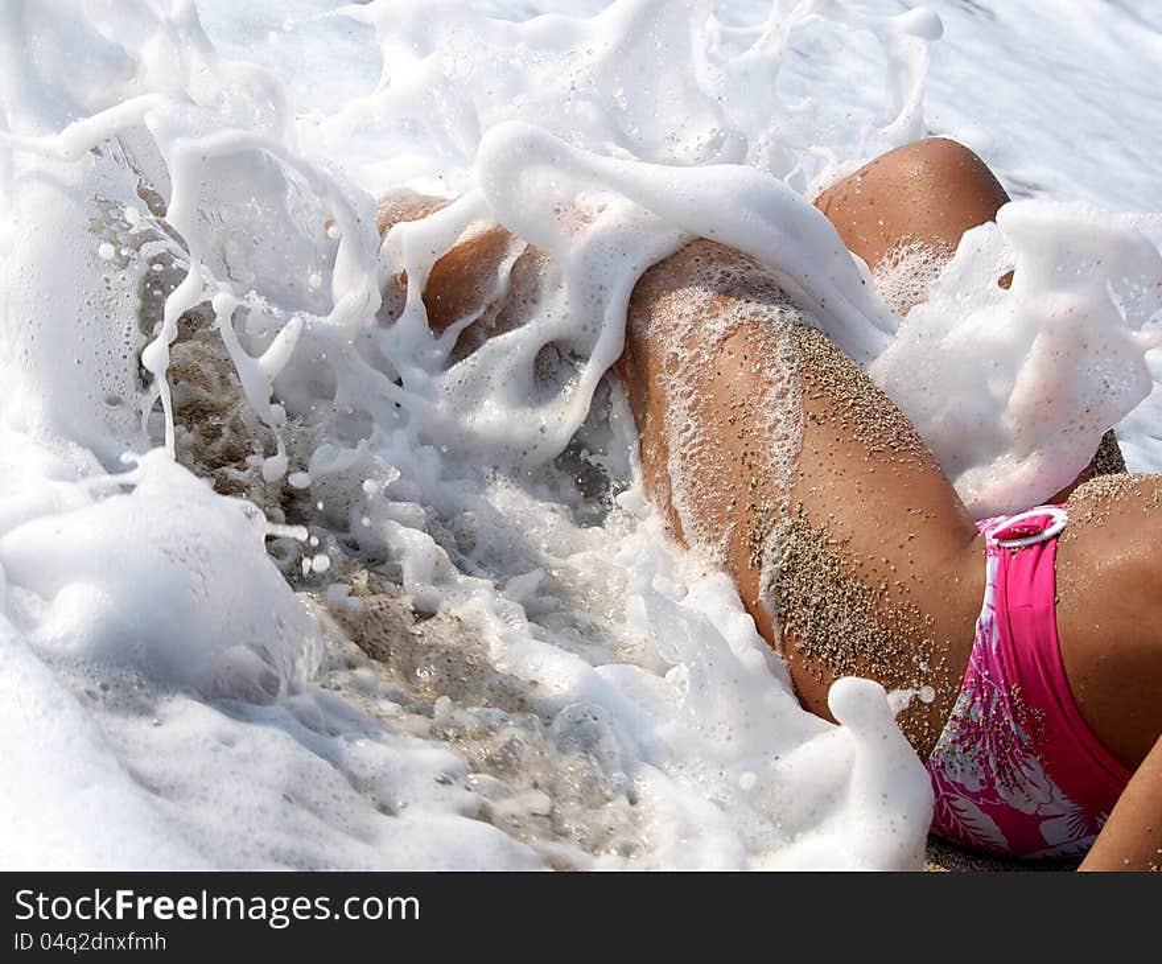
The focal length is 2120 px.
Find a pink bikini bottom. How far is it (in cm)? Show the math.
Position in the image: (1021, 715)
Edges: (1016, 516), (1024, 855)
Apparent span = √((1024 − 1016)² + (855 − 516)²) = 339 px
True span ≈ 23.2 cm
Depth = focal length × true span ÷ apparent span = 2120 × 23.2 ÷ 339 = 145.1 cm
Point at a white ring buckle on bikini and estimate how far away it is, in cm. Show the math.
Position in the image: (1035, 536)
Edges: (993, 540), (1067, 514)
Apparent span = √((1067 − 993)² + (540 − 514)²) = 78 px
True span ≈ 5.4 cm
Depth = focal length × true span ÷ apparent span = 2120 × 5.4 ÷ 78 = 146.8 cm
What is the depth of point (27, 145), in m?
1.582
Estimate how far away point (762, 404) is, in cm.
159.1
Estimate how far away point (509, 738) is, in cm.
143.8
